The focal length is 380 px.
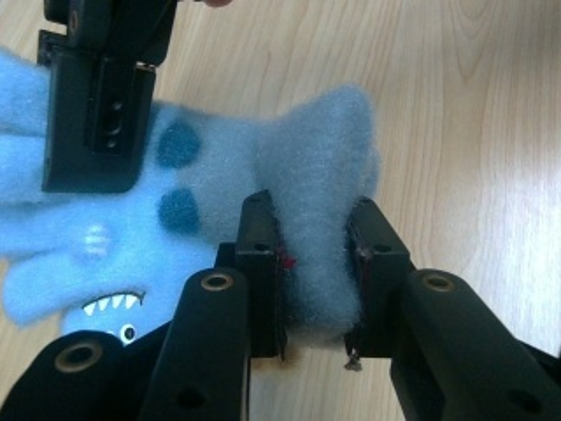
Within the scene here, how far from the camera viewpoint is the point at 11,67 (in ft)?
0.328

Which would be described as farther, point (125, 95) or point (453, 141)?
point (453, 141)

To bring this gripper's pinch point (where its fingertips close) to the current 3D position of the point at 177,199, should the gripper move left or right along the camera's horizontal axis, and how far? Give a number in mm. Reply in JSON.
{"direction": "left", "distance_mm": 35}

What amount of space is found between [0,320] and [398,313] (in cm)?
27.0

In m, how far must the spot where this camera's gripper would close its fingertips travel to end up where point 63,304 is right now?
0.080

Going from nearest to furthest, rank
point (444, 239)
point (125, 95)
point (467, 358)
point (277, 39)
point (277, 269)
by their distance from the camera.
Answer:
point (467, 358) → point (277, 269) → point (125, 95) → point (444, 239) → point (277, 39)

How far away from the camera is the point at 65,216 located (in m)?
0.119

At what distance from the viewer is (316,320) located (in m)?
0.082

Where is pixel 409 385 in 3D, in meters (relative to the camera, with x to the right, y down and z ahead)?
(0.024, 0.032, 0.071)

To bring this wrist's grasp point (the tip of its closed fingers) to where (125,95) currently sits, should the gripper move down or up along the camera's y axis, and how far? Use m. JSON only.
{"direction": "up", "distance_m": 0.039}

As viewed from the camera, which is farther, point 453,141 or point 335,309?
point 453,141

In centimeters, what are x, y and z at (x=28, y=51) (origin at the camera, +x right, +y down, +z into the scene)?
(-23.3, -14.7, 34.3)

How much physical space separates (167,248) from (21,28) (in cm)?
38.4

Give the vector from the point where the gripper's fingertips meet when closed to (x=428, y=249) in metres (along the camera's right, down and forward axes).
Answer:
(0.069, 0.013, 0.082)

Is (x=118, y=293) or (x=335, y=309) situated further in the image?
(x=118, y=293)

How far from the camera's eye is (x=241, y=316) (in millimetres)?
60

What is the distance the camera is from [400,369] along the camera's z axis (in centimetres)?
7.5

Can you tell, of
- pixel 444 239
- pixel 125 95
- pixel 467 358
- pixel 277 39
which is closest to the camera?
pixel 467 358

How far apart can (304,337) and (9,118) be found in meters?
0.100

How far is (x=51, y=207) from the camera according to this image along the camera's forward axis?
118 mm

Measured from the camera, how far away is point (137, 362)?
60 millimetres

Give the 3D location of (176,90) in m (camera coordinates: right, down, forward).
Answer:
(-0.077, -0.089, 0.279)

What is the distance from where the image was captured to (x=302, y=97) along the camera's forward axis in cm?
25.0

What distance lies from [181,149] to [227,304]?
0.062 metres

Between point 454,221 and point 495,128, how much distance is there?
60 mm

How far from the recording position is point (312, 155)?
9.0 centimetres

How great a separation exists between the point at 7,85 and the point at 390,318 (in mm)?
113
